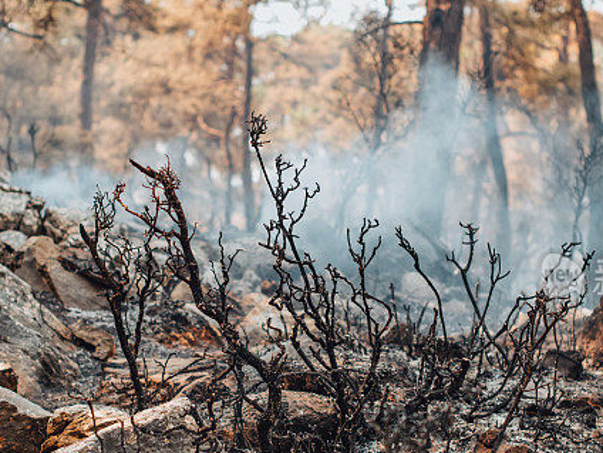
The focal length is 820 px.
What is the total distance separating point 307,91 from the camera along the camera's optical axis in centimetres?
3029

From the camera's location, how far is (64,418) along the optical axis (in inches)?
135

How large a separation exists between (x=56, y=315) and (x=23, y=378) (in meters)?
1.79

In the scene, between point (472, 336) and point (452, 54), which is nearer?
point (472, 336)

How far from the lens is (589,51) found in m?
15.1

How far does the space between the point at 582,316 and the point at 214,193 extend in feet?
92.6

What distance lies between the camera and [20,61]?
28078 mm

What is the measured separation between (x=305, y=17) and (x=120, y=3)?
5.36 meters

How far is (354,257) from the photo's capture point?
3030mm

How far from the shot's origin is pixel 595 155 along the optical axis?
1416 cm

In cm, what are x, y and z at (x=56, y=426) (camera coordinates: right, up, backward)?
(-105, -85, -342)

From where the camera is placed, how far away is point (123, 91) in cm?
2628

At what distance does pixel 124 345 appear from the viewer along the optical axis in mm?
2574

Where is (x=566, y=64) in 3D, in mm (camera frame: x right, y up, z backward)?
(5926, 3593, -18604)

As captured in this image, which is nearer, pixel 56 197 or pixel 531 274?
pixel 56 197

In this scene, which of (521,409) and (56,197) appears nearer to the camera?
(521,409)

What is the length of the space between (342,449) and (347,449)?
86cm

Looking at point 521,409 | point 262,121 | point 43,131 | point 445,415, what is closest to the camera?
point 445,415

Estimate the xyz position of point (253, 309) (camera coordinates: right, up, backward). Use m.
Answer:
(-0.41, -0.72, -6.98)

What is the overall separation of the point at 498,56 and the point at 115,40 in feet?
48.9

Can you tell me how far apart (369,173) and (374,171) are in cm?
42

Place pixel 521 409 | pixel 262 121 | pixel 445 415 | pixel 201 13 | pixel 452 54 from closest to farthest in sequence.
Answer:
pixel 445 415
pixel 262 121
pixel 521 409
pixel 452 54
pixel 201 13

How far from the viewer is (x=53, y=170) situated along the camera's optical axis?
19888 mm
